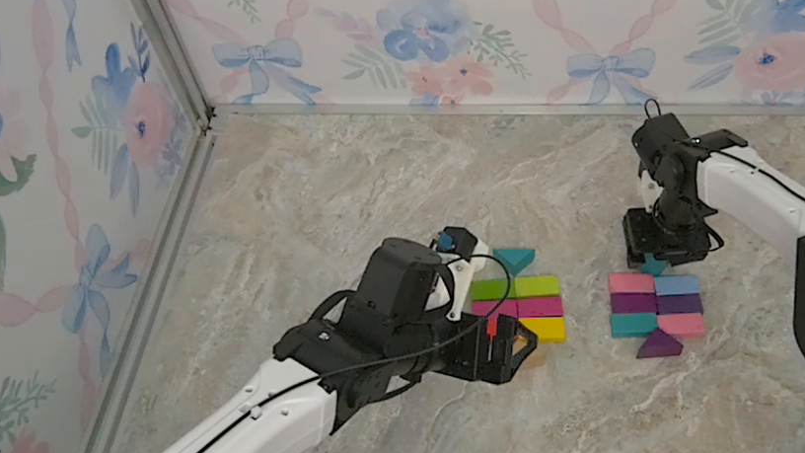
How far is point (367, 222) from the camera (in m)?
1.09
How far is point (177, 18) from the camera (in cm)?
112.0
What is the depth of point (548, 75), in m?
1.23
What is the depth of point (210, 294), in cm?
101.1
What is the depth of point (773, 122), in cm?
122.3
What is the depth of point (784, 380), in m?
0.94
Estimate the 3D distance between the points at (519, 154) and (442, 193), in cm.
14.5
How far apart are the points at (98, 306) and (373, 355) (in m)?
0.57
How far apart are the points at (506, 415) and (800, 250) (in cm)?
44.3
